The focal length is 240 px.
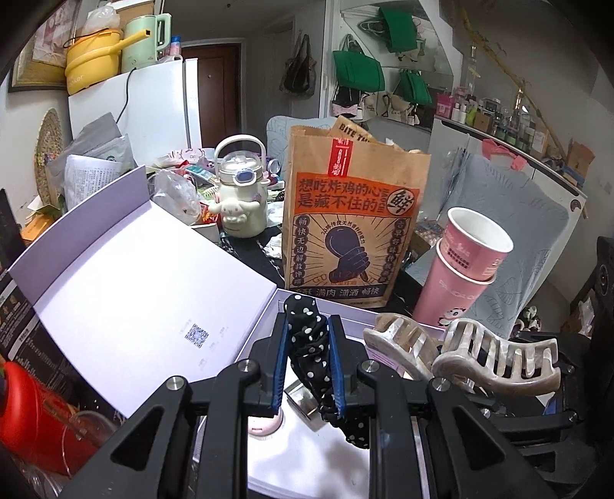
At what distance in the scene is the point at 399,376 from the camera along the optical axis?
7.1 centimetres

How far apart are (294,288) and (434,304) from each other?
0.179 m

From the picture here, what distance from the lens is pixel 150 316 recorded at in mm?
192

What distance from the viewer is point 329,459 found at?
0.584 ft

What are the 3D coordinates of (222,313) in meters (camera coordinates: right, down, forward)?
(-0.088, 0.056, 0.234)

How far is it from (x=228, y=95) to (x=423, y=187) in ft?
12.602

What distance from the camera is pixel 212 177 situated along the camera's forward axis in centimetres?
60.6

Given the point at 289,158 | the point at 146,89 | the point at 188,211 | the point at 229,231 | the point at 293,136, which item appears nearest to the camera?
the point at 293,136

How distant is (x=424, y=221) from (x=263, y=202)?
4.779 feet

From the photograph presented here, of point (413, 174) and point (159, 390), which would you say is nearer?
point (159, 390)

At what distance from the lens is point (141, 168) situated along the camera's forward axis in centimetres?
23.4

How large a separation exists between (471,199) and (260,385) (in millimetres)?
861

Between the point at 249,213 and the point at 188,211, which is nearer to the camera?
the point at 188,211

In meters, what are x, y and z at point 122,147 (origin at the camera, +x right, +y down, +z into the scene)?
(-0.354, -0.216, 0.310)

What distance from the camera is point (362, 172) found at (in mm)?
216

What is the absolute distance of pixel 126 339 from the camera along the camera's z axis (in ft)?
0.542

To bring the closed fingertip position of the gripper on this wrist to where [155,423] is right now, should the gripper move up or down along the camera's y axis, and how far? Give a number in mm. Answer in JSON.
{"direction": "down", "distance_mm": 17}

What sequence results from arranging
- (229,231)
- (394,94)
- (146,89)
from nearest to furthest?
1. (229,231)
2. (146,89)
3. (394,94)

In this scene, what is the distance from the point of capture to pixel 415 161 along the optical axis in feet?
0.676

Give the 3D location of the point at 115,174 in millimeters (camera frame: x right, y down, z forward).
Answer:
(-343, -154, 299)

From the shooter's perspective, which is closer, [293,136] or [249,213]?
[293,136]

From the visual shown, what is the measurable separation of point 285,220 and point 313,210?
0.122 ft

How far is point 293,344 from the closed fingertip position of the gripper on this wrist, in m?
0.022

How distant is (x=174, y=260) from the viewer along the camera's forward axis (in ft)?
0.790

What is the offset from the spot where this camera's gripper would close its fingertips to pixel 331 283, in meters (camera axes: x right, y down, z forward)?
(0.033, -0.005, 0.171)

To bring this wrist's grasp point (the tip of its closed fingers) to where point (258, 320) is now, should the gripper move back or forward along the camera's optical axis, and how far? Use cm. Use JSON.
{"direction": "forward", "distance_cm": 12.1}

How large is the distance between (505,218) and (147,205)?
37.17 inches
